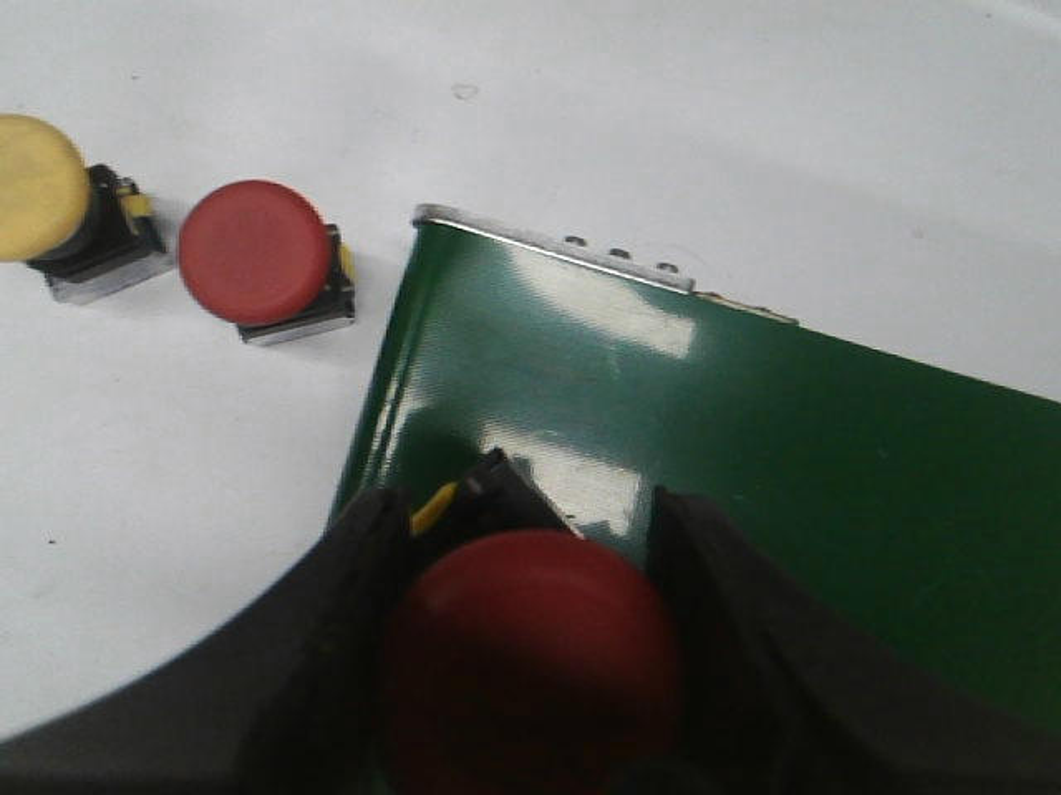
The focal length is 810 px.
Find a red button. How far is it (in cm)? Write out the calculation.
Location: (252, 247)
Endpoints: (201, 200), (306, 305)
Size in pixels = √((306 − 201)² + (305 − 200)²) = 148 px
True size ≈ 3.9 cm
Depth = focal length × true size / size in pixels = 810 × 3.9 / 148 = 21.3 cm
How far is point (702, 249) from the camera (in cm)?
30.6
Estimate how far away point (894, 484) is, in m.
0.24
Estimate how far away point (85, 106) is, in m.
0.29
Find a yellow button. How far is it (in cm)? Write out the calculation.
Location: (45, 191)
Endpoints: (45, 123), (45, 252)
Size in pixels = 252 − 123 = 129 px
True size ≈ 3.4 cm
Depth = focal length × true size / size in pixels = 810 × 3.4 / 129 = 21.3 cm
